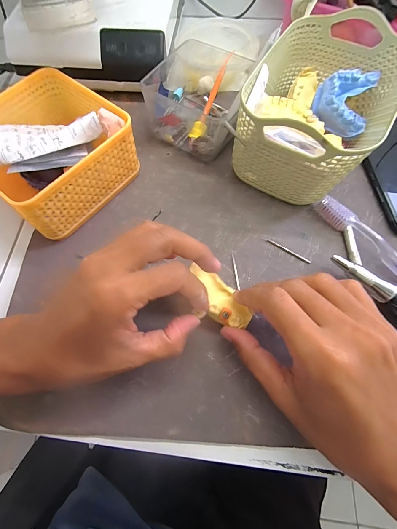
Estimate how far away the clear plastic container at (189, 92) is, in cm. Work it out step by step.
Endpoints: (207, 43), (173, 146)
Physical size ≈ 12.3 cm
Size in pixels = √((207 − 173)² + (146 − 43)²) = 108 px
Focal length ≈ 250 px
Distance = focal length × physical size ÷ size in pixels = 250 × 12.3 ÷ 108 = 28.5 cm
